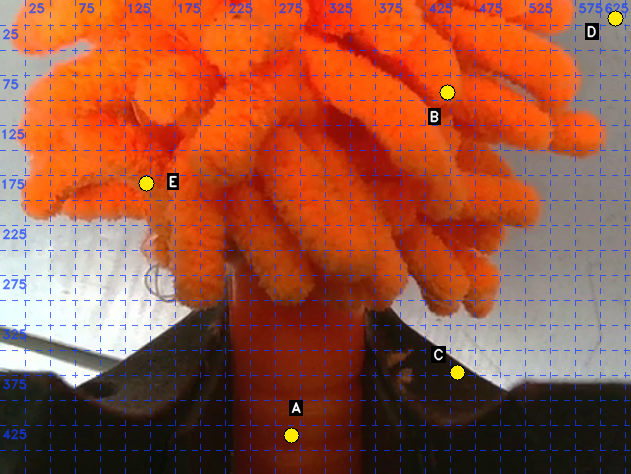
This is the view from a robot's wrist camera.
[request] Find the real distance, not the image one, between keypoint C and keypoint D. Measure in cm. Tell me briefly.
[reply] Looks like 16.1 centimeters.
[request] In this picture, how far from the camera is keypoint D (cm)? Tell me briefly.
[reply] About 19.3 centimeters.
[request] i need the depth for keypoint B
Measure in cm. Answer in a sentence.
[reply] It's about 8.3 centimeters away.
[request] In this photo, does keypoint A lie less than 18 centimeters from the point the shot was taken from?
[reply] Yes
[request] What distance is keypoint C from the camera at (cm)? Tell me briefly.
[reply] 8.7 centimeters, roughly.
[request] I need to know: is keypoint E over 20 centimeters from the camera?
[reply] No
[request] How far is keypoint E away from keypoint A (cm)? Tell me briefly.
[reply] Around 4.7 centimeters.
